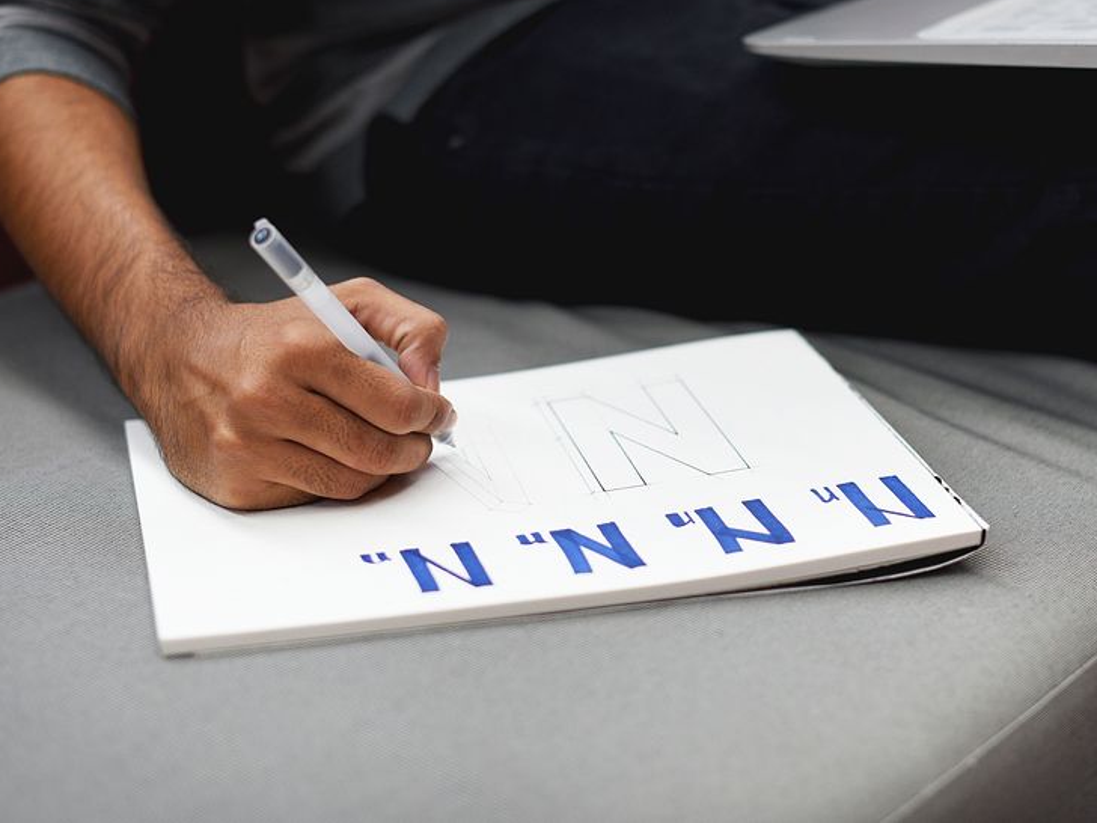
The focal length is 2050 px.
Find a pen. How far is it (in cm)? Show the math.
Location: (323, 300)
Edge pixels: (253, 225), (452, 445)
Size in pixels = sqrt((452 - 253)^2 + (445 - 225)^2) = 297 px
Actual size: about 13.5 cm
Depth = focal length * actual size / size in pixels = 2050 * 13.5 / 297 = 93.2 cm
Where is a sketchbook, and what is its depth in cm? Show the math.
Location: (567, 505)
Edge pixels: (151, 566), (916, 457)
Size in pixels = sqrt((916 - 151)^2 + (566 - 457)^2) = 773 px
Actual size: about 35.5 cm
Depth = focal length * actual size / size in pixels = 2050 * 35.5 / 773 = 94.1 cm
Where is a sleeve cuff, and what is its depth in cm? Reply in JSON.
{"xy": [20, 61], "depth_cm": 115.6}
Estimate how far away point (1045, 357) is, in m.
1.135
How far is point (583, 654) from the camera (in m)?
0.878
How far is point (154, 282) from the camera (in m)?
1.037
